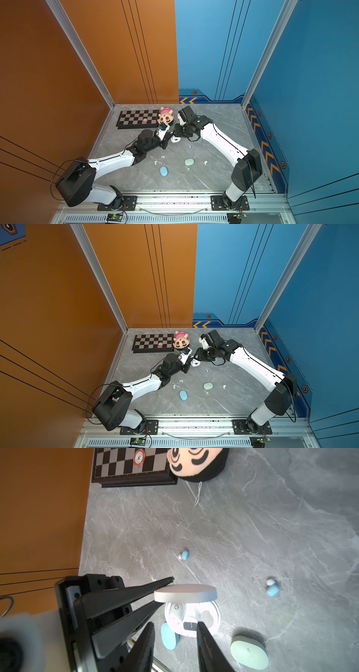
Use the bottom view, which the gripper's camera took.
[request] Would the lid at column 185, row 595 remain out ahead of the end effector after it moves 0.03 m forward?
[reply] no
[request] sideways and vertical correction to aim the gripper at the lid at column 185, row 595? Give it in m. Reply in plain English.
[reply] Needs 0.009 m right and 0.016 m up to point at the lid at column 185, row 595.
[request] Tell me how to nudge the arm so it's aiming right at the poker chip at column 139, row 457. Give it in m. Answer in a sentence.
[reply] Slide 0.087 m left and 0.154 m up.
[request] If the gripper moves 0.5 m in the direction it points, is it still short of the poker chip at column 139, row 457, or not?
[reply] no
